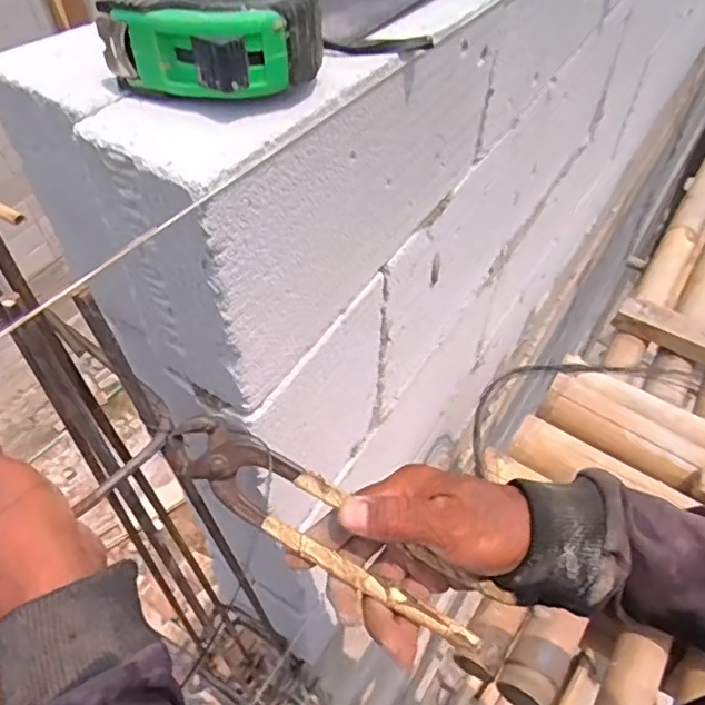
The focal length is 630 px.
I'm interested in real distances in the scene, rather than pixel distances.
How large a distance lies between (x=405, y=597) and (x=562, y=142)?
0.623m

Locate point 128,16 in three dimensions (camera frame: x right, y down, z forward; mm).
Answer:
(-91, -136, 255)

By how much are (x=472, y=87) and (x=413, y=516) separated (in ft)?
0.996

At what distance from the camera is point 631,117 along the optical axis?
3.873 ft

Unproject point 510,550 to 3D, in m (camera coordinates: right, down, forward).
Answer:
(0.082, 0.103, 0.327)

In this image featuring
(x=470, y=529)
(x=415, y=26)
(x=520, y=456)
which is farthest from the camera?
(x=520, y=456)

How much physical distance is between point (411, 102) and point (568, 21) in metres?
0.325

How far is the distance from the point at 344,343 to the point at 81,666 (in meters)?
0.253

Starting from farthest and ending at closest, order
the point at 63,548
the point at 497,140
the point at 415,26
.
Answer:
the point at 497,140, the point at 415,26, the point at 63,548

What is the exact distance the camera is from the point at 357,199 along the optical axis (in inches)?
14.46

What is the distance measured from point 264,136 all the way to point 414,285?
0.272 meters

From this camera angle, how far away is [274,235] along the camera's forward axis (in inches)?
12.01

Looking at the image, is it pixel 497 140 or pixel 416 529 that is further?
pixel 497 140

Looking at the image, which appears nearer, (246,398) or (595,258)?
(246,398)

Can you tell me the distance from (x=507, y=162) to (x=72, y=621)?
534mm

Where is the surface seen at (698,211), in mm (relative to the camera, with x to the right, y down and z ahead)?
(657, -267, 1196)

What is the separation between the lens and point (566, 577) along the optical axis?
34.1cm

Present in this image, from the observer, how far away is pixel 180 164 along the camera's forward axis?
251mm

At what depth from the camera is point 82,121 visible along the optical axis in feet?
0.875

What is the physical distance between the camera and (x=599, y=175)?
1.229 metres

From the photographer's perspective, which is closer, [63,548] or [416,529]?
[63,548]

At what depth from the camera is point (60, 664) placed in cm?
26.0

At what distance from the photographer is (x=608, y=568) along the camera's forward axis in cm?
33.6
